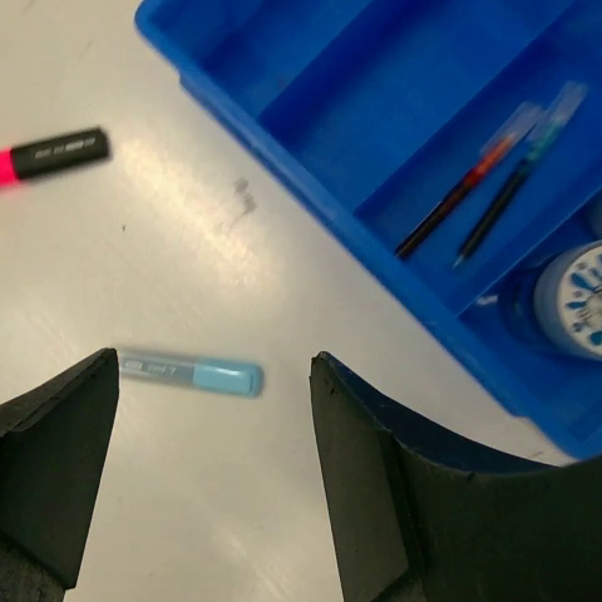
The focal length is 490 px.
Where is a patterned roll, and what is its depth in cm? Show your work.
Location: (585, 295)
Edge pixels: (577, 247), (577, 356)
Size in the image = 356 − 247 = 109 px
Real size ≈ 5.7 cm
Depth = focal length × real size / size in the image = 490 × 5.7 / 109 = 25.6 cm
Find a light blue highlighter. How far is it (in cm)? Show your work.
Location: (192, 373)
Edge pixels: (188, 387), (193, 356)
Size in the image = √((193 − 188)² + (387 − 356)²) = 31 px
Real size ≈ 2.3 cm
Depth = focal length × real size / size in the image = 490 × 2.3 / 31 = 36.4 cm
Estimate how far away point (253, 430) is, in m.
0.35
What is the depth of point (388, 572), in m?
0.07
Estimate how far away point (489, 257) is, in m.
0.32
